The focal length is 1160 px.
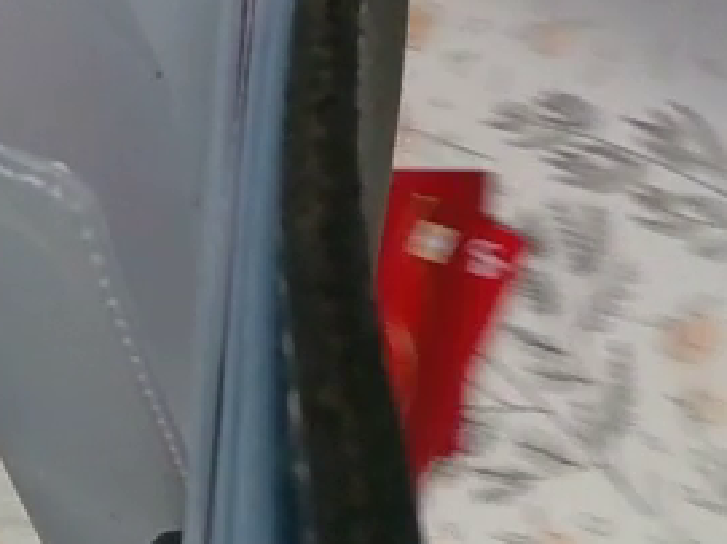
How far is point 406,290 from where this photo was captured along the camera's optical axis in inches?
13.72

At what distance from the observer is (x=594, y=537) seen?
12.36 inches

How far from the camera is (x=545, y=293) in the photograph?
0.334m

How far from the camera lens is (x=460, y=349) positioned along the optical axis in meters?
0.338

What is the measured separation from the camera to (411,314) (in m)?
0.346

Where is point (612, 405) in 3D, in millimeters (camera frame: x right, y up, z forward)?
(66, -35, 320)

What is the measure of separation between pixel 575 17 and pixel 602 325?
0.095m

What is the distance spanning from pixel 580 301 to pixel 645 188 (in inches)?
1.44

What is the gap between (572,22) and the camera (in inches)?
13.84

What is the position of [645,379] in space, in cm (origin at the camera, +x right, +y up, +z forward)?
(7.4, -2.8, 31.9)

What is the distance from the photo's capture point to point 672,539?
30.7cm

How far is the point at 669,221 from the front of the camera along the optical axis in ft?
1.071

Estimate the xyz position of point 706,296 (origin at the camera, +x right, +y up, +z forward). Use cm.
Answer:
(9.1, -0.6, 31.8)

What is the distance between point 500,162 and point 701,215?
0.196 ft

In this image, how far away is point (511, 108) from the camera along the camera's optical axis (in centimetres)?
35.2
